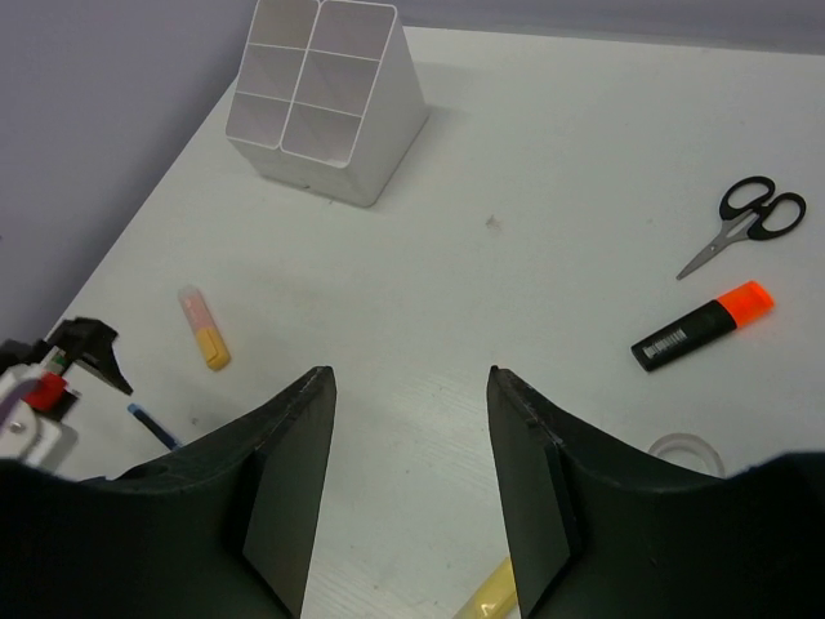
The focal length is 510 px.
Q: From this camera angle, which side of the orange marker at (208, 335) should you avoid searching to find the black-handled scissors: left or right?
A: left
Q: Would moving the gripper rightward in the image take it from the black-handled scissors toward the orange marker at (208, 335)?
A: no
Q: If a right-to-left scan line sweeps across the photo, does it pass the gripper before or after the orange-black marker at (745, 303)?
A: after
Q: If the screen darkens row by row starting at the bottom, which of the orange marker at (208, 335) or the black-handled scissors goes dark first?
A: the orange marker
